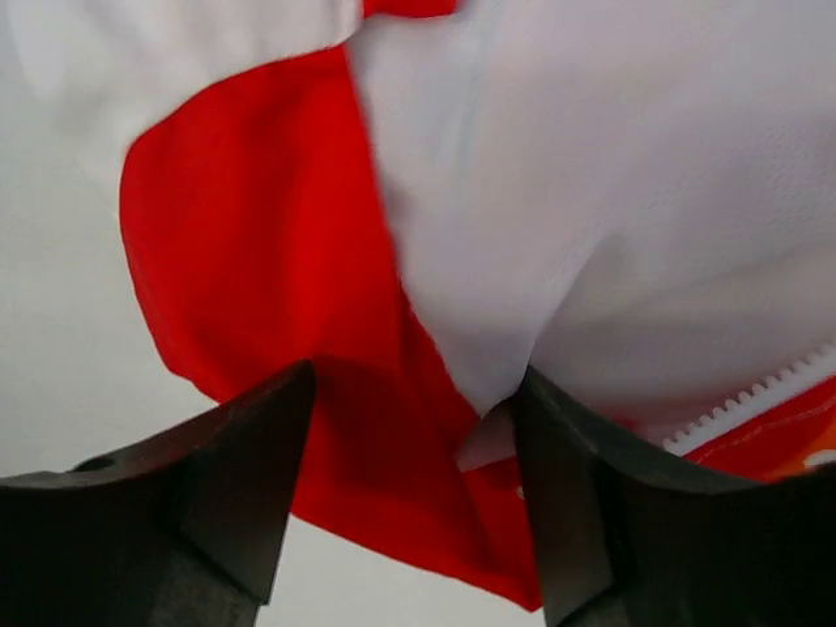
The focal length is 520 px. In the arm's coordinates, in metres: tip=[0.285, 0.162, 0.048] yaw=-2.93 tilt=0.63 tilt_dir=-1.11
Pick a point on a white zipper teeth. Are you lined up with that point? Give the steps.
White zipper teeth: at (811, 371)
Spot straight below the gripper: (410, 374)
Gap right in the image: about 0.100 m
Gap up in the image: about 0.011 m
Image right, in the arm's axes = (cos(yaw), sin(yaw)) = (cos(-2.93), sin(-2.93)) = (-0.978, -0.210)
Image up, in the arm's axes = (-sin(yaw), cos(yaw)) = (0.210, -0.978)
Move = gap right * image right + gap up * image up = 0.100 * (-0.978, -0.210) + 0.011 * (0.210, -0.978) = (-0.095, -0.032) m
New position = tip + move = (0.285, 0.162) + (-0.095, -0.032) = (0.190, 0.130) m
Length of the move = sqrt((-0.095)^2 + (-0.032)^2) = 0.100 m
Lined up (within 0.02 m)? 0.100 >= 0.02, so no
